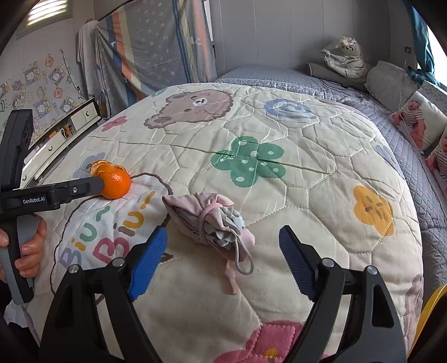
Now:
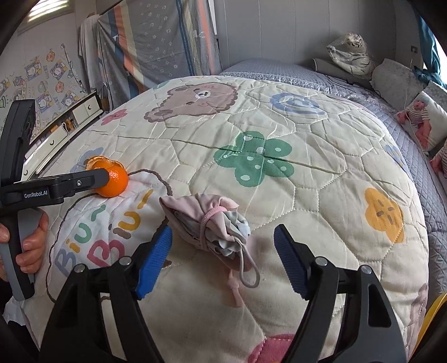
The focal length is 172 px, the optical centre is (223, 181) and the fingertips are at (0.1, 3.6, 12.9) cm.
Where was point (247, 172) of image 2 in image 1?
[242, 174]
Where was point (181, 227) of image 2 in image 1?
[182, 222]
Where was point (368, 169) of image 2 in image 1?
[358, 168]
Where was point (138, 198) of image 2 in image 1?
[140, 200]
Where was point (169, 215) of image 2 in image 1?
[171, 212]
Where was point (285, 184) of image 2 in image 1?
[277, 184]
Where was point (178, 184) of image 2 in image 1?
[178, 186]
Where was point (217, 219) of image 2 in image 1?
[214, 213]
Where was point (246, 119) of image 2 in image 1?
[241, 125]
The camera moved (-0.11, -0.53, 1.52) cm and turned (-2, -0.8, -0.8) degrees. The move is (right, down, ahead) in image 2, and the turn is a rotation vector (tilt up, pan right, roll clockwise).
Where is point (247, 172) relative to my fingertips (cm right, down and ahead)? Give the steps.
In image 1: (242, 174)
Lens distortion: small
Corrected for the turn = (242, 174) rotated by (2, 0.8, 0.8) degrees = (245, 168)
Parallax in y = 168 − 172 = -4 px, too small to triangulate
Estimated depth ≈ 18.1 cm
Right of the camera = (x − centre x) × depth ÷ focal length = (247 − 223) × 18.1 ÷ 172 = 2.5 cm
Down from the camera = (y − centre y) × depth ÷ focal length = (172 − 181) × 18.1 ÷ 172 = -0.9 cm
From the fingertips = (right, down, depth) − fingertips = (2.5, -0.9, 18.1) − (0.1, 3.6, 12.9) = (2.4, -4.5, 5.2) cm
Would closing now pinch that exact spot? no
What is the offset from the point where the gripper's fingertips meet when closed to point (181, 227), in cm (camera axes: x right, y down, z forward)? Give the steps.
In image 1: (182, 222)
Lens distortion: small
Corrected for the turn = (182, 222) rotated by (2, 0.8, 0.8) degrees = (184, 215)
Parallax in y = 215 − 227 = -12 px
Pixels from centre = 215 − 181 = 34 px
Depth = (focal length × move down − pixels from centre × move ahead) ÷ parallax = (172 × (-0.53) − 34 × 1.52) ÷ (-12) = (-91.16 − 51.68) ÷ (-12) = -142.84 ÷ (-12) = 11.9 cm
Right of the camera ≈ -3.0 cm
Down from the camera ≈ 3.3 cm
From the fingertips = (right, down, depth) − fingertips = (-3.0, 3.3, 11.9) − (0.1, 3.6, 12.9) = (-3.1, -0.3, -1.0) cm
Would closing now pinch that exact spot? maybe
